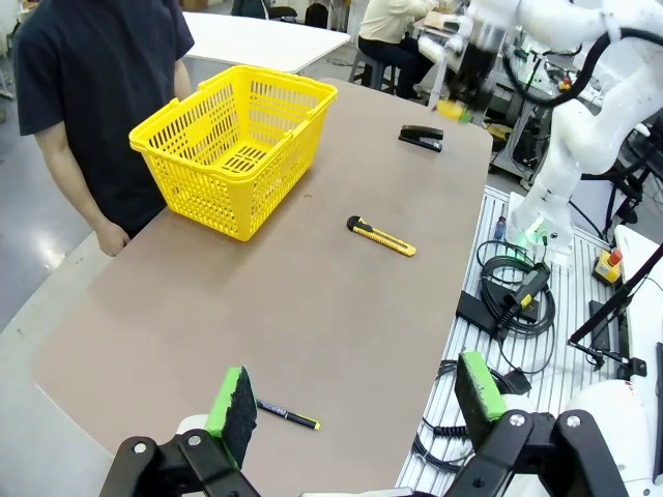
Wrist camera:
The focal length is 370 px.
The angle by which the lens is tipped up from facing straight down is 40 degrees.
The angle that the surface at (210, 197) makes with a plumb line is 10 degrees.
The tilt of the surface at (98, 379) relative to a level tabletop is 0 degrees.
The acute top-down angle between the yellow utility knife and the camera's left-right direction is 32 degrees.
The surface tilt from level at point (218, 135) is 85 degrees.
